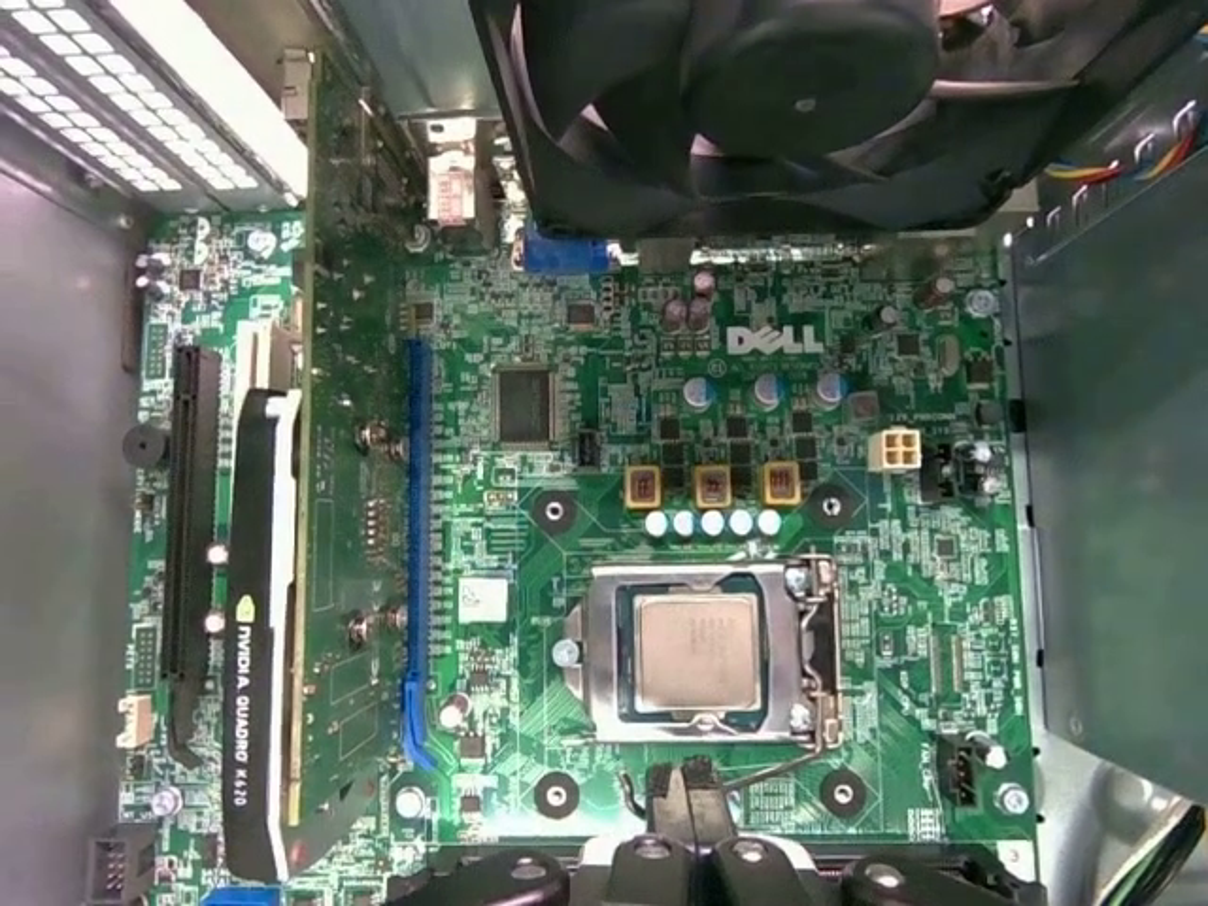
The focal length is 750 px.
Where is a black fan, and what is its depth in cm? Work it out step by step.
Position in the image: (669, 117)
Endpoints: (508, 117), (1095, 117)
Span in the image = 1095 - 508 = 587 px
True span ≈ 9.4 cm
Distance from the camera = focal length * true span / span in the image = 750 * 9.4 / 587 = 12.0 cm
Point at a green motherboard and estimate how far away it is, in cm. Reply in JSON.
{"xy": [606, 414], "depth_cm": 20.8}
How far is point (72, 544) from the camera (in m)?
0.195
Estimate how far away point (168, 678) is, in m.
0.190
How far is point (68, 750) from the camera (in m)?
0.196
